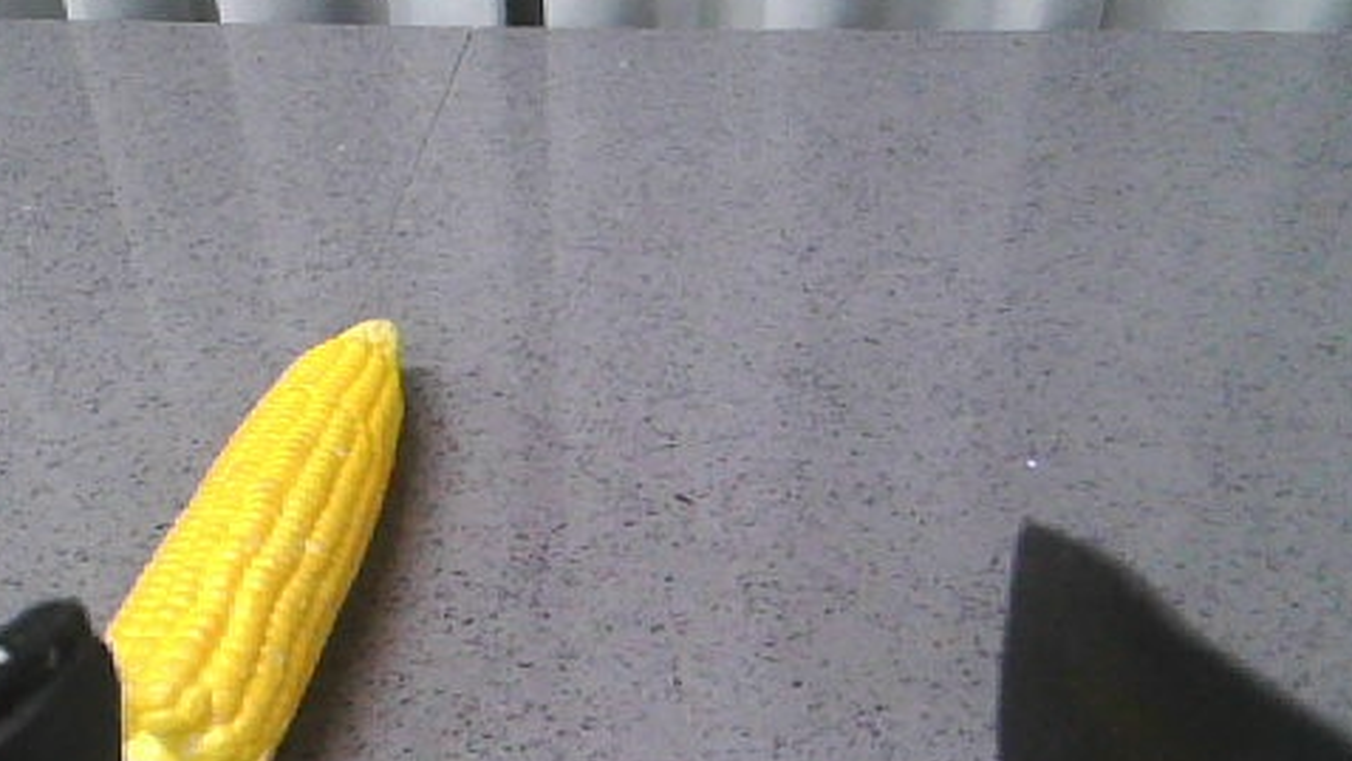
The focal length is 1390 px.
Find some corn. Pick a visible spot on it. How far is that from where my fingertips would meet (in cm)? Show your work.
Where the fingertips would meet: at (578, 691), depth ≈ 11.7 cm
Corn: at (272, 555), depth ≈ 33.6 cm
Forward = object depth − fingertip depth = 33.6 − 11.7 = 21.9 cm
Right of the fingertips ≈ -6.8 cm
Down from the fingertips ≈ 2.7 cm
Straight-line distance = √(forward² + right² + down²) = √(21.9² + (-6.8)² + 2.7²) = 23.1 cm
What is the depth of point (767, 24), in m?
0.724
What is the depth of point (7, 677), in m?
0.097
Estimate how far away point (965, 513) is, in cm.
40.9
